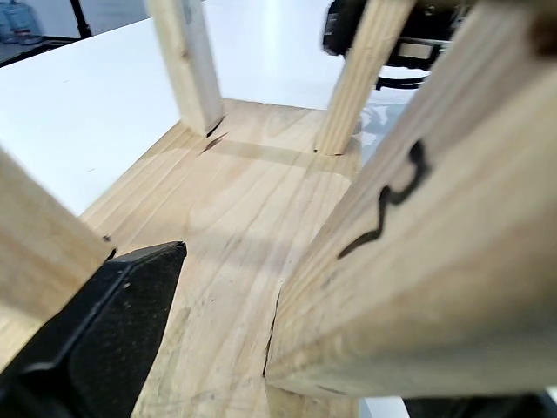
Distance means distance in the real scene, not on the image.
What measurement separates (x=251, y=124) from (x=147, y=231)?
136 mm

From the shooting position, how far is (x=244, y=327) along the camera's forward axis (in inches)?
4.38

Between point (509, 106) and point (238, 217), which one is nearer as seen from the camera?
point (509, 106)

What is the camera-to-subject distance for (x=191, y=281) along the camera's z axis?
0.13m

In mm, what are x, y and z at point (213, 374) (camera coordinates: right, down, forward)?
(-24, 55, 100)

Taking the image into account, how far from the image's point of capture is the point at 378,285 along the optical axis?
6.1 cm

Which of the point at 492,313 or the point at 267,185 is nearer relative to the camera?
the point at 492,313

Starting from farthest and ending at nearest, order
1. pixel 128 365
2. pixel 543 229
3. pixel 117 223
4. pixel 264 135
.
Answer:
pixel 264 135 → pixel 117 223 → pixel 128 365 → pixel 543 229

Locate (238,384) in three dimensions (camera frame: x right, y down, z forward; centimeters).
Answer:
(-1.5, 5.8, 9.8)

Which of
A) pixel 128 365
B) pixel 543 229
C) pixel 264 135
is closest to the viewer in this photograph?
pixel 543 229

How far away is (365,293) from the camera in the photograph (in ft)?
0.21

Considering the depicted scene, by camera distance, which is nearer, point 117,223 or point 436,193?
point 436,193

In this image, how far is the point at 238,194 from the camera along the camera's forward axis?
16.9cm

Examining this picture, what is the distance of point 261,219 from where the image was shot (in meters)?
0.15

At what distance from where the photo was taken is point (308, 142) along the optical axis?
0.22 meters

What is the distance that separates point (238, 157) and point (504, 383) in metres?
0.18

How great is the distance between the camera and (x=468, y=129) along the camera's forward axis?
0.148 ft

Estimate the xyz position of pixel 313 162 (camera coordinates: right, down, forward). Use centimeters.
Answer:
(2.7, -5.0, 20.1)

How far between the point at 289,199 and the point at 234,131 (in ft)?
0.31

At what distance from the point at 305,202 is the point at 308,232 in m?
0.03

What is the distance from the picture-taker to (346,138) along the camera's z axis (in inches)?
8.03

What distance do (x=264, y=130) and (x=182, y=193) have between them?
0.322 ft
